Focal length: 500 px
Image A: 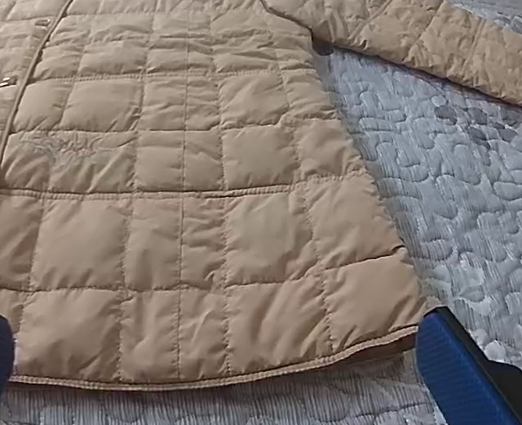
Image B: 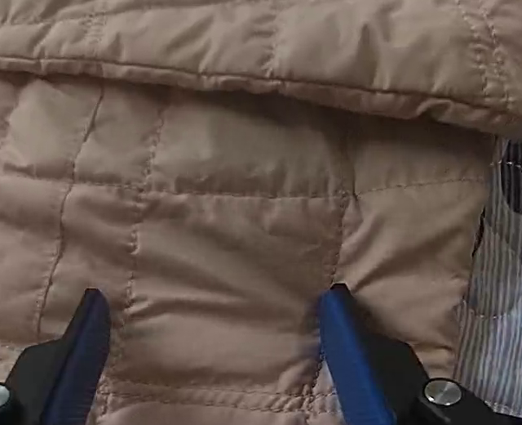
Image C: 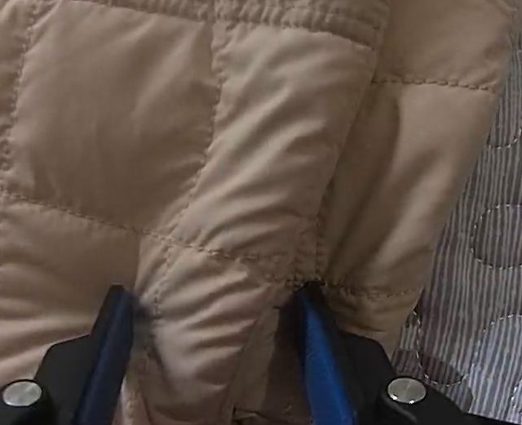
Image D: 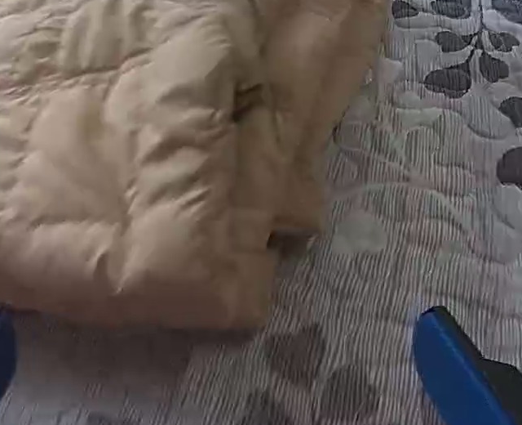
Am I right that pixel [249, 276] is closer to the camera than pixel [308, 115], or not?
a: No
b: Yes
b
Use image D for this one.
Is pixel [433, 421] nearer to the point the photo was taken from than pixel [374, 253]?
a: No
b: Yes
b
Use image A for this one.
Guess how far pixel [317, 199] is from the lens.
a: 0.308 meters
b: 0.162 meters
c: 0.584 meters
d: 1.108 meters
a
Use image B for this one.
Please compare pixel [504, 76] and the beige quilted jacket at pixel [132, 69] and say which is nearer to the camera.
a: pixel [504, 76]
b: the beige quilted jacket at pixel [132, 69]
a
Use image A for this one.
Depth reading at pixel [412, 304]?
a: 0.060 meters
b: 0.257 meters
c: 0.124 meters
b
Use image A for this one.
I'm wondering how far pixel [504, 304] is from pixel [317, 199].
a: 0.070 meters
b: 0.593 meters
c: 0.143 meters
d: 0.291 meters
c
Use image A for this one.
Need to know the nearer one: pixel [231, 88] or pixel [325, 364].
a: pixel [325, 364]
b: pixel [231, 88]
a
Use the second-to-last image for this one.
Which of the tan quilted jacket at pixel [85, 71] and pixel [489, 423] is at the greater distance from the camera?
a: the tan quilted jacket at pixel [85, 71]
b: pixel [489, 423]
a
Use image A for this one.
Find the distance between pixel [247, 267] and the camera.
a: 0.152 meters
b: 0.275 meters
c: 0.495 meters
b
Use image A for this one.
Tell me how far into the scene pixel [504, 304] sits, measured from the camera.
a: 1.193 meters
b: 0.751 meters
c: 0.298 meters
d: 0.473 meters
c
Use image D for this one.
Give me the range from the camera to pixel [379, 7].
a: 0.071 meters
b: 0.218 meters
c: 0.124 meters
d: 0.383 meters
b
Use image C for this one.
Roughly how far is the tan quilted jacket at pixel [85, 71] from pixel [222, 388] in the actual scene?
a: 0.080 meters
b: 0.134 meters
a
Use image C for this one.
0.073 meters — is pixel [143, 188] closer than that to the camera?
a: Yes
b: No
b
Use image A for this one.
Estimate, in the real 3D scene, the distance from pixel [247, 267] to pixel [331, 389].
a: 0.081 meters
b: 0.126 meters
a
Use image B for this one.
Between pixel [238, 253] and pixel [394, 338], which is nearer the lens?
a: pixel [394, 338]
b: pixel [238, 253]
a
